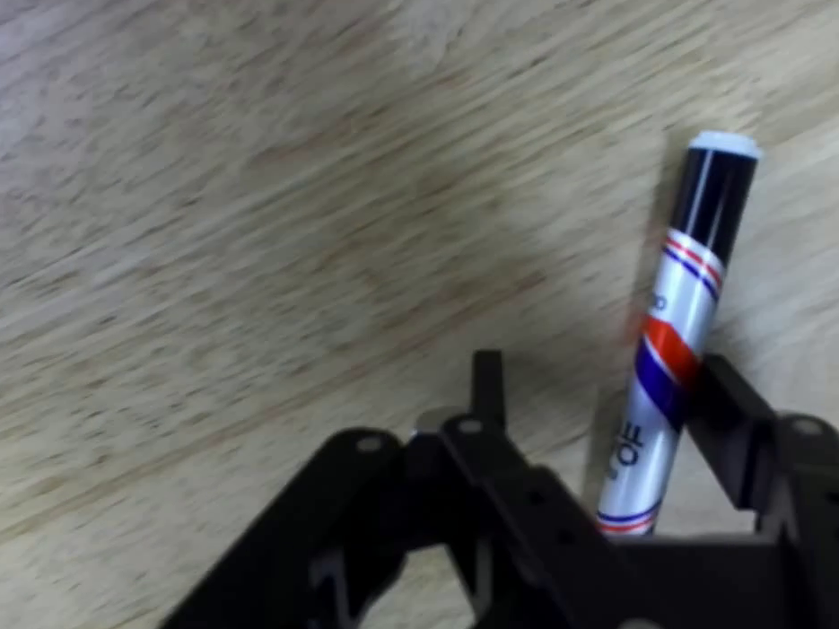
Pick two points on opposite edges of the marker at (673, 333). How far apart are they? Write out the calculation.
Actual span ~ 1.5 cm
Endpoints: (641, 324), (704, 342)
Span in pixels = sqrt((704 - 641)**2 + (342 - 324)**2) = 66 px
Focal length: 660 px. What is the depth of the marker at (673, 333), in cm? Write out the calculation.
Depth = focal length * actual span / span in pixels = 660 * 1.5 / 66 = 15.0 cm
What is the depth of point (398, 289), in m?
0.17
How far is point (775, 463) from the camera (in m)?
0.12
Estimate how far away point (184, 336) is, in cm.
16.6
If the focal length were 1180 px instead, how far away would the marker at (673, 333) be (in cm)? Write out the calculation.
Depth = focal length * actual span / span in pixels = 1180 * 1.5 / 66 = 26.8 cm
